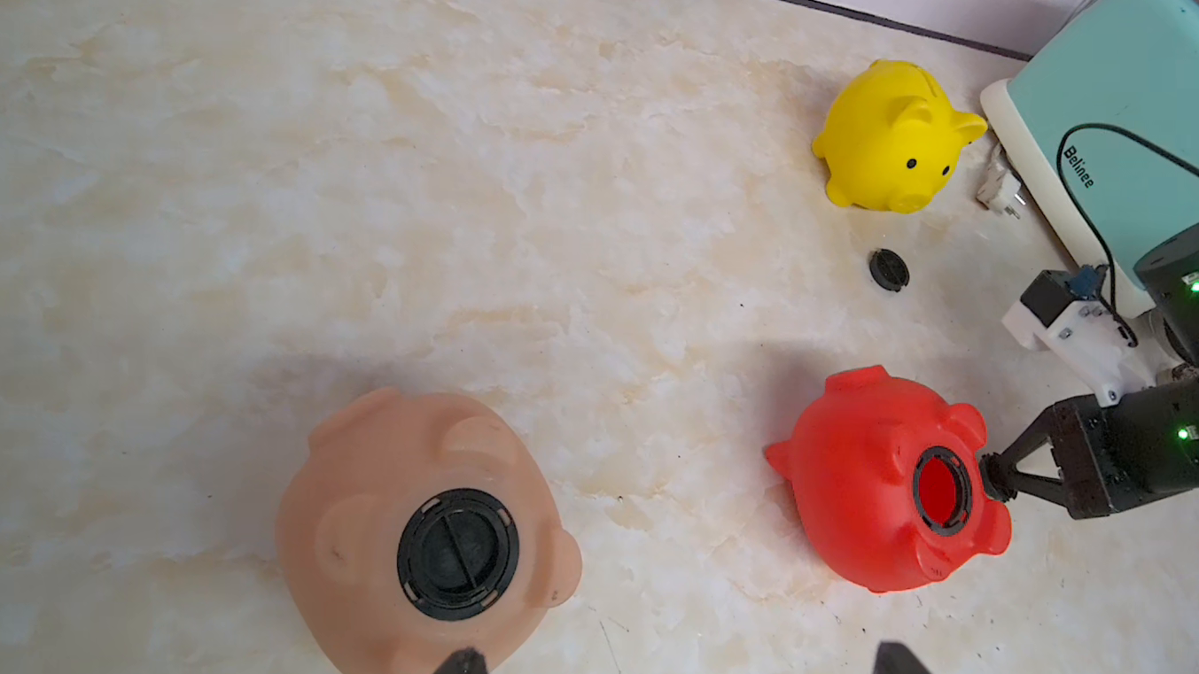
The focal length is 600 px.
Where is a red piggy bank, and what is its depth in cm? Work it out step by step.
Location: (875, 462)
Edges: (801, 517), (986, 432)
Size in pixels = √((986 - 801)² + (517 - 432)²) = 204 px
Physical size ≈ 10.9 cm
Distance from the camera = focal length · physical size / size in pixels = 600 · 10.9 / 204 = 32.1 cm
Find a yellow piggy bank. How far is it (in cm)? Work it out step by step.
Location: (893, 137)
Edges: (836, 100), (941, 189)
Size in pixels = √((941 - 836)² + (189 - 100)²) = 138 px
Physical size ≈ 11.1 cm
Distance from the camera = focal length · physical size / size in pixels = 600 · 11.1 / 138 = 48.3 cm
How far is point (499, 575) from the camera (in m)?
0.227
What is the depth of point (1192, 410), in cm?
32.3
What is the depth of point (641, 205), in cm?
44.6
